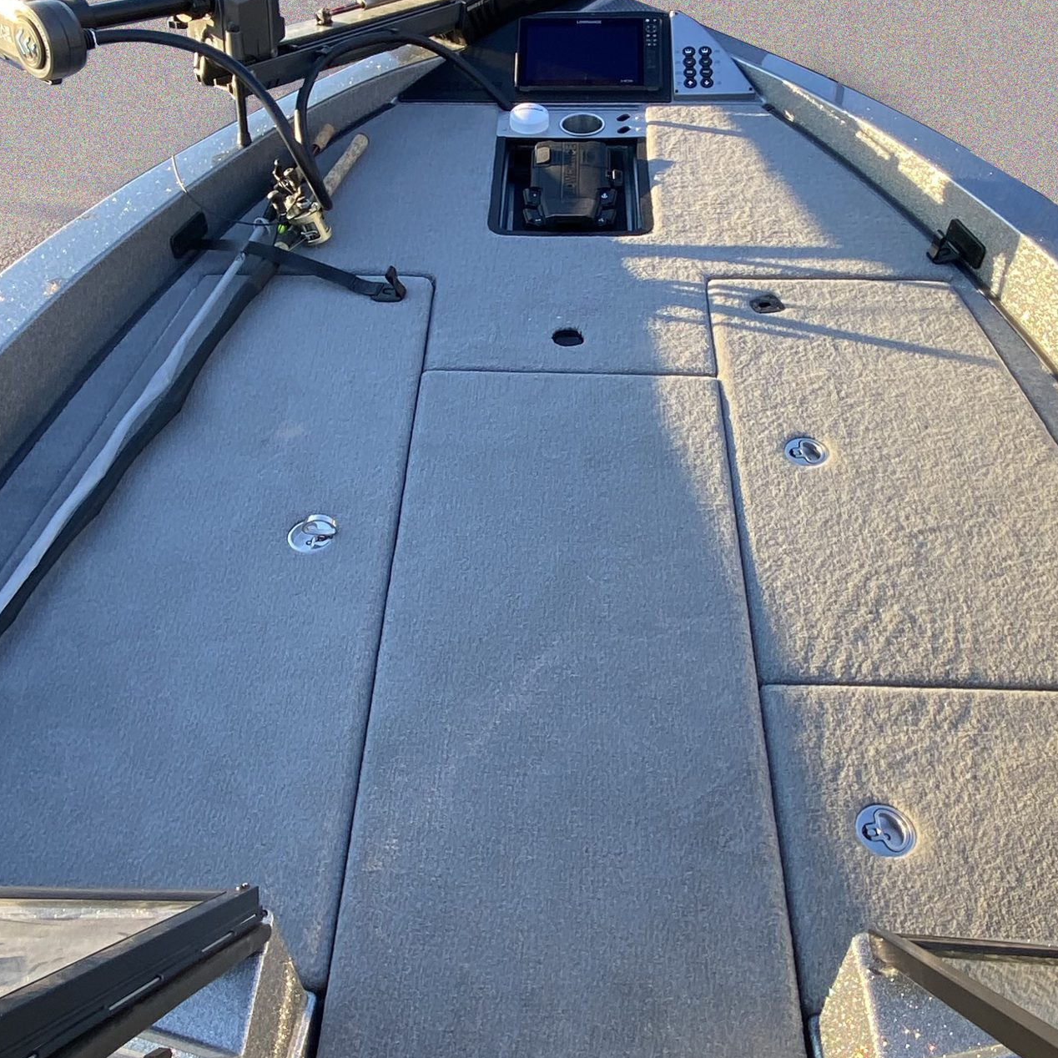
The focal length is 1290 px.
The actual length of the lowrance fish finder display located at (590,53) is close to 0.30 m.
When the black tie-down strap located at (313,269) and the lowrance fish finder display located at (590,53) are compared by distance to the camera, the closer is the black tie-down strap.
